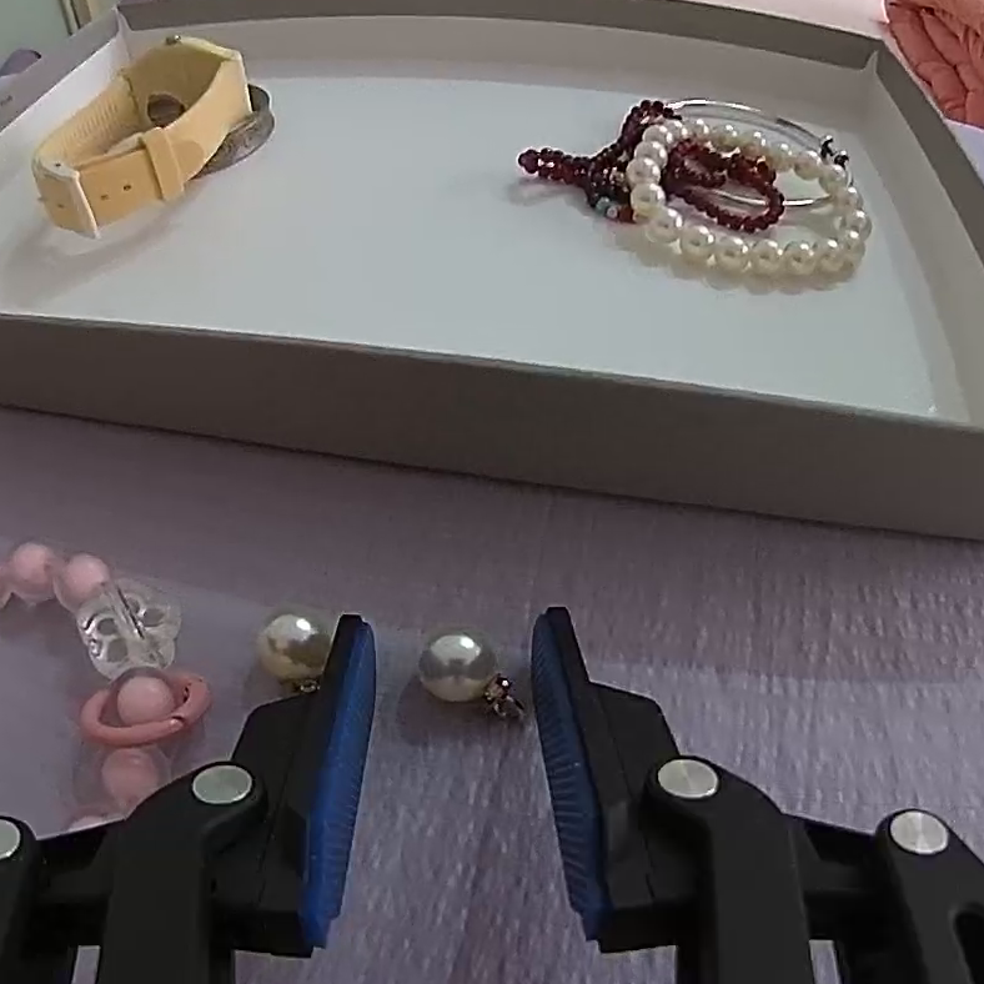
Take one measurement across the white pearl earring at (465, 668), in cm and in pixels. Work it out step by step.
Actual span ~ 1.5 cm
Edge pixels: (420, 656), (510, 681)
Span in pixels = sqrt((510 - 420)**2 + (681 - 656)**2) = 93 px
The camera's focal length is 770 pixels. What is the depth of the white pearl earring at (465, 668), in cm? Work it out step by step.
Distance = focal length * actual span / span in pixels = 770 * 1.5 / 93 = 12.4 cm
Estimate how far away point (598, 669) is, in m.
0.125
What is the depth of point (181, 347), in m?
0.134
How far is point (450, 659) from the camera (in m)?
0.118
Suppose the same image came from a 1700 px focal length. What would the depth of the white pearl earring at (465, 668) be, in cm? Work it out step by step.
Distance = focal length * actual span / span in pixels = 1700 * 1.5 / 93 = 27.4 cm
